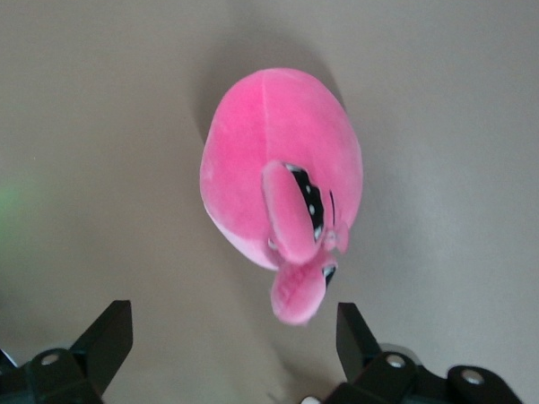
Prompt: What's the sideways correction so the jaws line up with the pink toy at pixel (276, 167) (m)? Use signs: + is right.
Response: 0.022

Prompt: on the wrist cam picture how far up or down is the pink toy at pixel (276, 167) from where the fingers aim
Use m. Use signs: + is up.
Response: 0.074

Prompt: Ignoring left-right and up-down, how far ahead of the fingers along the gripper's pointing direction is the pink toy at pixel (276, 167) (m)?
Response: 0.046

